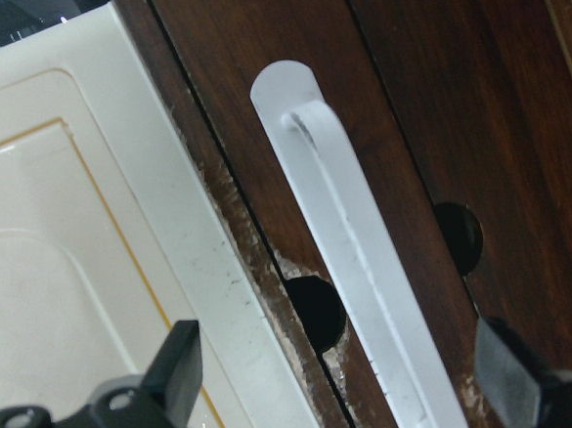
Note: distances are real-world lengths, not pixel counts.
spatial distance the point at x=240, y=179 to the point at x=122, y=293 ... 7 cm
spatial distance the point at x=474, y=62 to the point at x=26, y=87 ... 20 cm
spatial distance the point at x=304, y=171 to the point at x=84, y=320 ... 11 cm
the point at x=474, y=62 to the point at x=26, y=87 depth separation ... 3 cm
